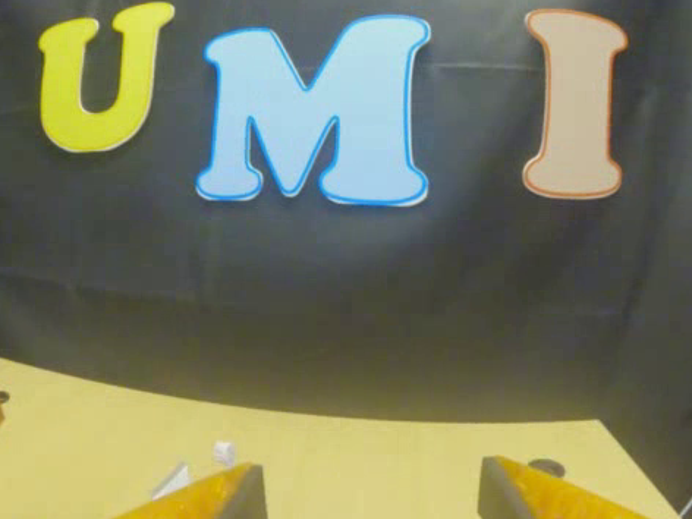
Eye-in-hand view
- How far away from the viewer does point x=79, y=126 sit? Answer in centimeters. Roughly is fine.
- Approximately 71 cm
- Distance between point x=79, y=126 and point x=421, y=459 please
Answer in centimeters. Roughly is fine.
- Approximately 81 cm
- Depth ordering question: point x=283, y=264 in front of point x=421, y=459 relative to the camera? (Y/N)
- N
